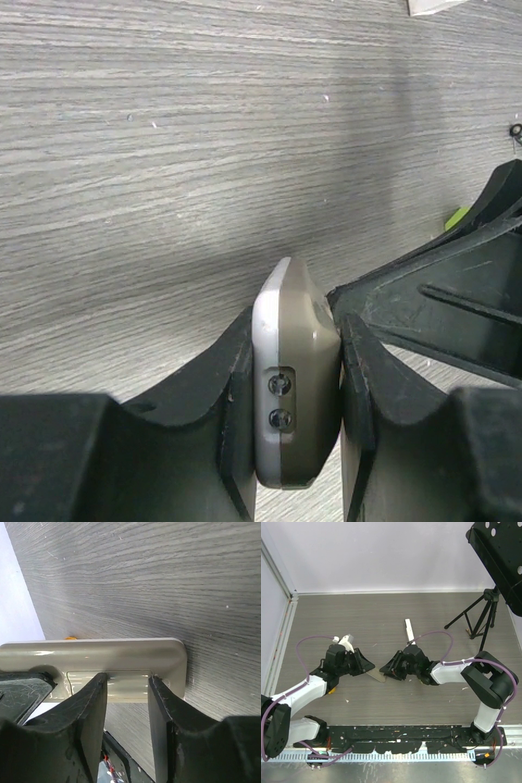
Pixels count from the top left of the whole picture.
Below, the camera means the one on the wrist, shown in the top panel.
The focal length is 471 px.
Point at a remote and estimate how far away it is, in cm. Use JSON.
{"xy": [294, 360], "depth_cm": 10.5}
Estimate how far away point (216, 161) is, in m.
0.21
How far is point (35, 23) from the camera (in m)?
0.16
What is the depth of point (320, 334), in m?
0.11
